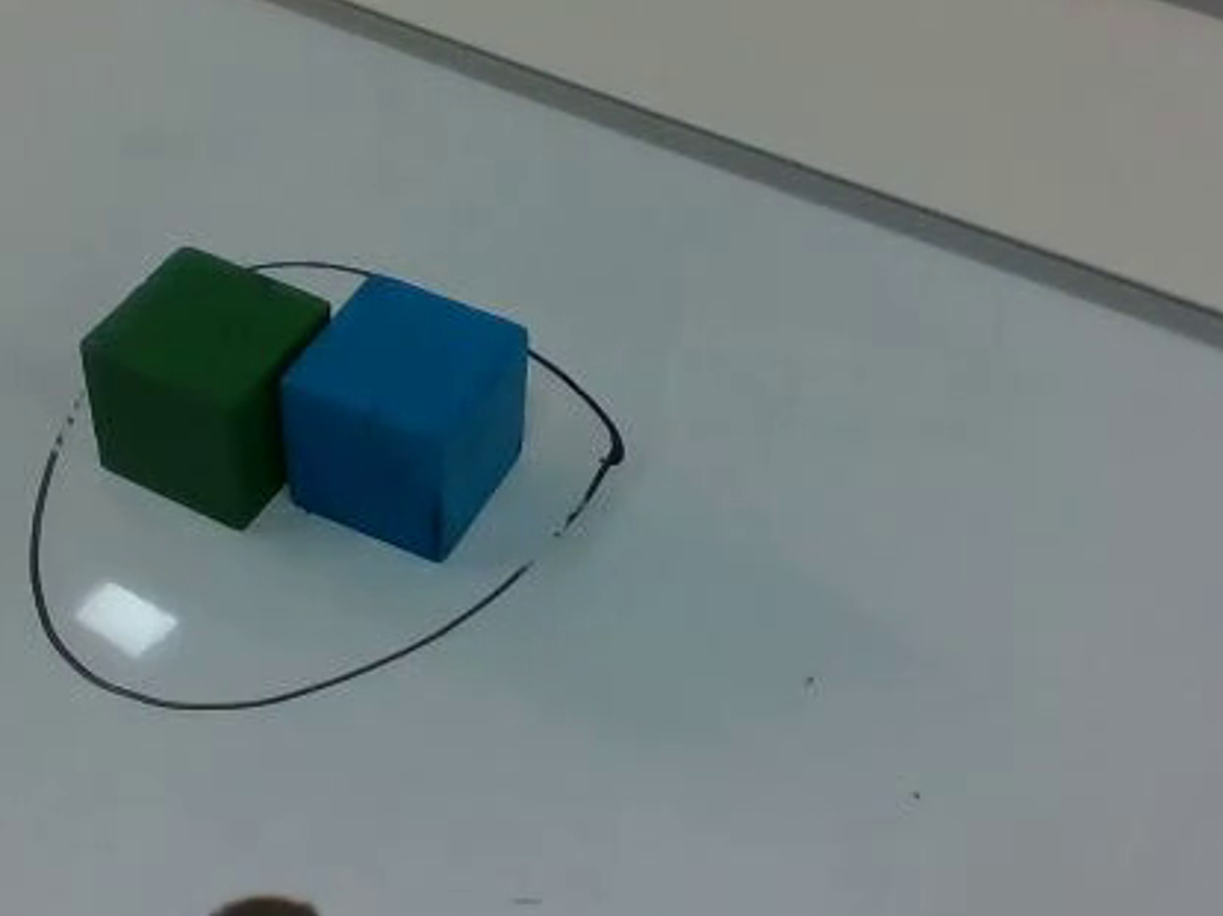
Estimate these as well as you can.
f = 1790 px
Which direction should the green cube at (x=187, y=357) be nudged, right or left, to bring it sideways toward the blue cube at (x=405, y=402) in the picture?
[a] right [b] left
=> a
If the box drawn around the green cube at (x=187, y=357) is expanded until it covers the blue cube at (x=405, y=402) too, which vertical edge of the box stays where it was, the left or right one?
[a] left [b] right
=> a
